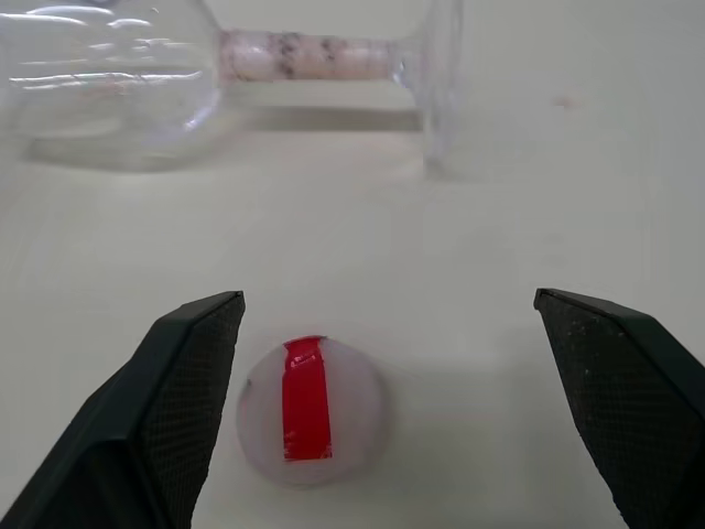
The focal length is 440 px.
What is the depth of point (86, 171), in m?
0.17
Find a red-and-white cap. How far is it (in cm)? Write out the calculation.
Pixel: (312, 410)
Edge pixels: (238, 431), (383, 390)
Apparent span = sqrt((383 - 238)^2 + (431 - 390)^2) = 151 px
Actual span ≈ 3.7 cm
Depth = focal length * actual span / apparent span = 440 * 3.7 / 151 = 10.8 cm
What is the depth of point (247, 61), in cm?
16.5
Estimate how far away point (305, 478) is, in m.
0.10
